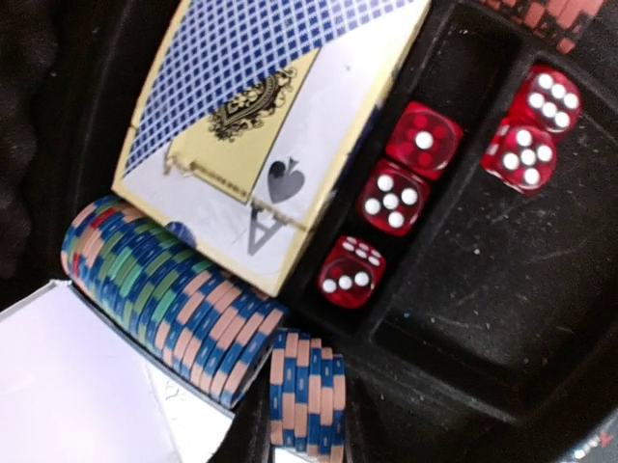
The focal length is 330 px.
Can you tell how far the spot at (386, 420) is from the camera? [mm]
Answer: Approximately 118 mm.
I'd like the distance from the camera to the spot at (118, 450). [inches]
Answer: Approximately 8.0 in.
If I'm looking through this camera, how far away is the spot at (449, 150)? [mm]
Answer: Approximately 75 mm.
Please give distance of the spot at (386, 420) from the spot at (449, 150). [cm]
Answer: Approximately 10.8 cm.
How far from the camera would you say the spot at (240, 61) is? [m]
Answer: Approximately 0.075 m.
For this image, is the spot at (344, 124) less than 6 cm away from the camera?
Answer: No.
